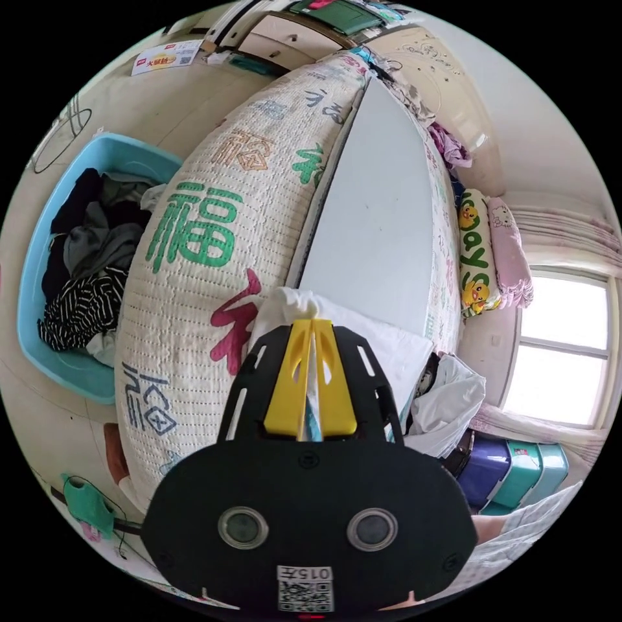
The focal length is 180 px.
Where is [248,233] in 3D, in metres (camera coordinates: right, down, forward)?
(-0.066, -0.086, 0.168)

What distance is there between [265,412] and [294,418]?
1.2cm

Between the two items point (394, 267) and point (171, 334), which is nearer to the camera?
point (171, 334)

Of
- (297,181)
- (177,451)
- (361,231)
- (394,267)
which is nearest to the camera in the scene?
(177,451)

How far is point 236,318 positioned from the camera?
0.551 feet

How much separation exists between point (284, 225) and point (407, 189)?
394 millimetres

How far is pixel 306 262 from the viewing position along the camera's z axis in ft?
0.64

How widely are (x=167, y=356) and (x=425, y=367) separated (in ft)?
2.34

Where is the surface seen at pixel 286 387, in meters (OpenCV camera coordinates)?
(-0.011, 0.031, 0.076)

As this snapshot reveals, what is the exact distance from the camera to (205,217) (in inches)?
5.58

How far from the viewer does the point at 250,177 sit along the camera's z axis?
0.16 meters

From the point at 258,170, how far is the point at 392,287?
0.28 m

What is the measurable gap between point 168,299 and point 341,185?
0.846 ft

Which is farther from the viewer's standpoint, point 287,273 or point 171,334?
point 287,273

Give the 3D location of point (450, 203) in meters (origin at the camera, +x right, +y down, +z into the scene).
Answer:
(0.885, -0.728, 0.823)

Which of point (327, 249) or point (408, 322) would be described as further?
point (408, 322)

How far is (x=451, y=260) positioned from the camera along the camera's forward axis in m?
0.73

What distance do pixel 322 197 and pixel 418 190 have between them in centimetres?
43.4

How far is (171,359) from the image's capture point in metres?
0.13

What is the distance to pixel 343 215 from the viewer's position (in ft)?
0.74

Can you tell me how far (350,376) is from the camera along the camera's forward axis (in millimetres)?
80

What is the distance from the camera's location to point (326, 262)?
21.3 centimetres

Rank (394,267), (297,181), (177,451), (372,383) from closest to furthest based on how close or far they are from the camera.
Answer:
(372,383), (177,451), (297,181), (394,267)
